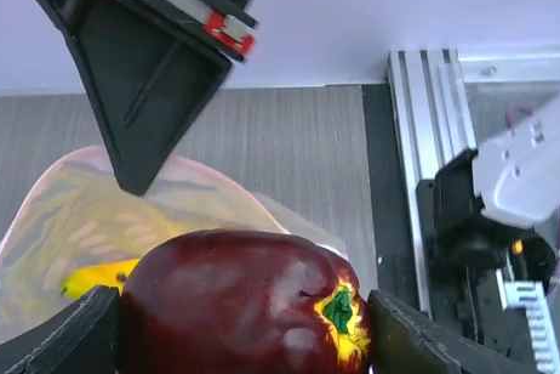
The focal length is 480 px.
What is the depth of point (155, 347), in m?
0.125
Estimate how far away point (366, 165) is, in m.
0.578
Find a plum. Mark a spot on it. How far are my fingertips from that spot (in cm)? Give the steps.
Where the fingertips would meet: pixel (244, 299), depth ≈ 14.9 cm
Plum: pixel (238, 366), depth ≈ 11.6 cm
Forward = object depth − fingertip depth = 11.6 − 14.9 = -3.3 cm
Right of the fingertips ≈ -0.1 cm
Down from the fingertips ≈ 1.2 cm
Total distance = √(forward² + right² + down²) = √((-3.3)² + (-0.1)² + 1.2²) = 3.5 cm
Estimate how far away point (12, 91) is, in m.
0.695
